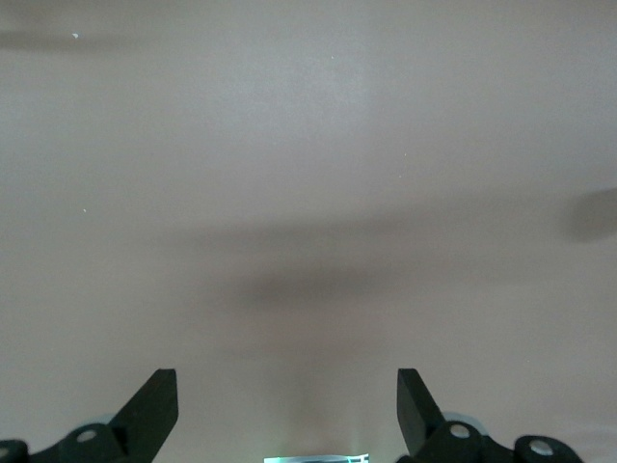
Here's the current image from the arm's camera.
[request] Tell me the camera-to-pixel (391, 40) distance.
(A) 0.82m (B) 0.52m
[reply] (B)
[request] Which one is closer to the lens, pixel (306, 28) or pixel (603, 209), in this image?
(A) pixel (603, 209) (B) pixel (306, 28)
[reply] (B)
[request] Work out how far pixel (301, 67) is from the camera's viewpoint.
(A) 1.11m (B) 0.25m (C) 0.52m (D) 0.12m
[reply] (C)
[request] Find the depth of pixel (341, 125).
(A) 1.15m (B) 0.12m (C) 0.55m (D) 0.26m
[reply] (C)
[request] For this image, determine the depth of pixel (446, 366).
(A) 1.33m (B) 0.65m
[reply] (B)
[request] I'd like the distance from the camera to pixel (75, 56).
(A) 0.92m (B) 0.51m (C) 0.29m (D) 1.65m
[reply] (B)
